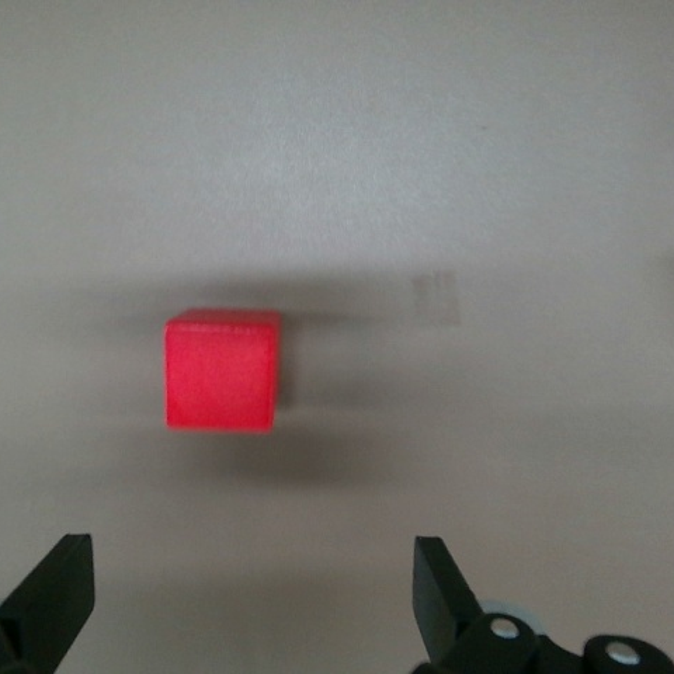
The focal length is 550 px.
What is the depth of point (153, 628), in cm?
33.0
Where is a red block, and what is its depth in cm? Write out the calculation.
Position in the image: (221, 350)
Edges: (166, 367), (277, 371)
Apparent size = sqrt((277 - 166)^2 + (371 - 367)^2) = 111 px
Actual size ≈ 5.0 cm
Distance = focal length * actual size / apparent size = 550 * 5.0 / 111 = 24.8 cm
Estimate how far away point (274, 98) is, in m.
0.268
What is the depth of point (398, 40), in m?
0.262
